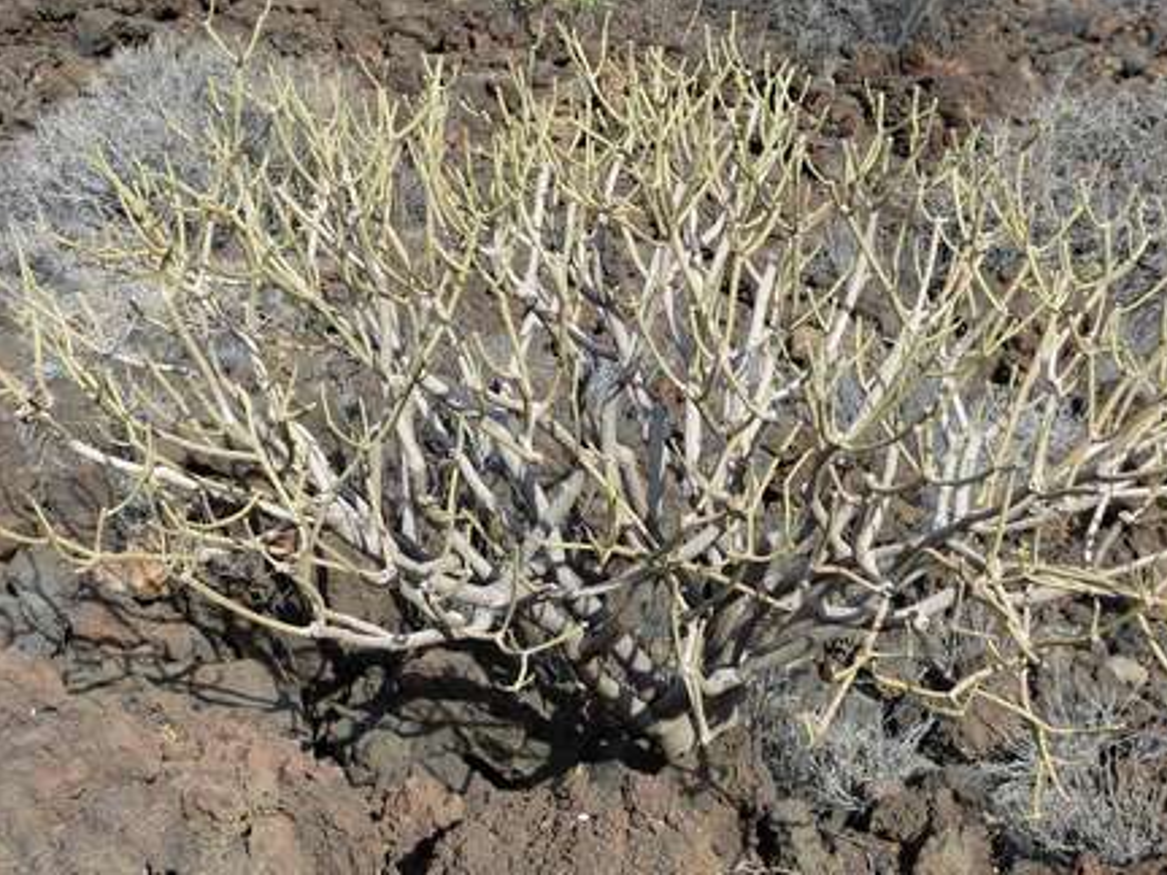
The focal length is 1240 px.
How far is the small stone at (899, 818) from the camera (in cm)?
250.6
